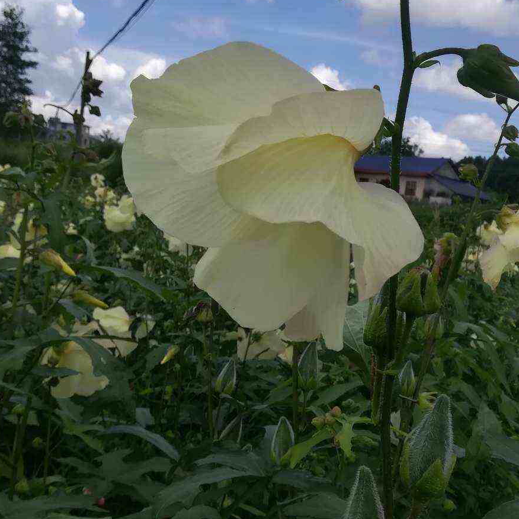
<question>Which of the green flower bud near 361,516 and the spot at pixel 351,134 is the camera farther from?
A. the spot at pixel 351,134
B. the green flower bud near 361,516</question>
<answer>B.</answer>
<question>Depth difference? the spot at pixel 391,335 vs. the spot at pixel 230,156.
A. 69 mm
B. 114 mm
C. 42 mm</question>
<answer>A.</answer>
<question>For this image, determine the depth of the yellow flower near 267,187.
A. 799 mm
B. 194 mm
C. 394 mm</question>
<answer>C.</answer>
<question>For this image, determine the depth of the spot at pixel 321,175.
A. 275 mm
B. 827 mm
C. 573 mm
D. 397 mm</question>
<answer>D.</answer>
